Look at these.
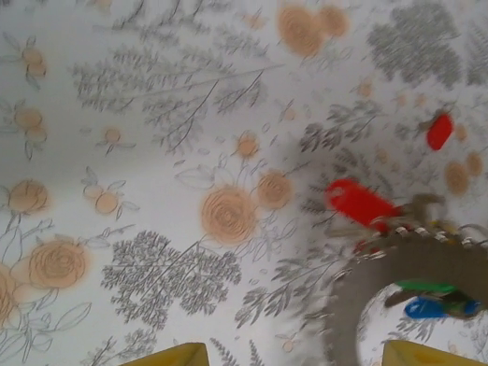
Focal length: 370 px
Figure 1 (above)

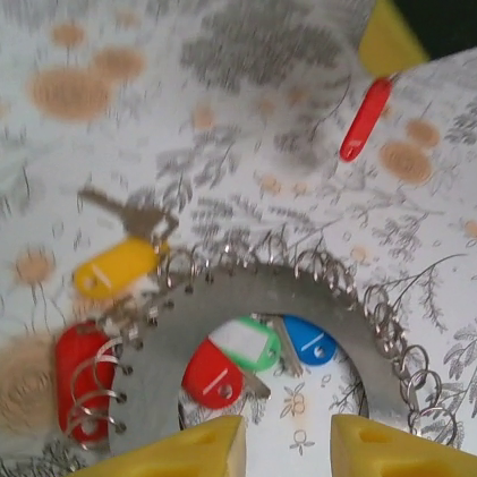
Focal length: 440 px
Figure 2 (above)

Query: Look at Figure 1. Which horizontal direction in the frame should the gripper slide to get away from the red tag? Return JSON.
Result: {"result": "left"}
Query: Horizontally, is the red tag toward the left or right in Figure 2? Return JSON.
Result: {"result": "left"}
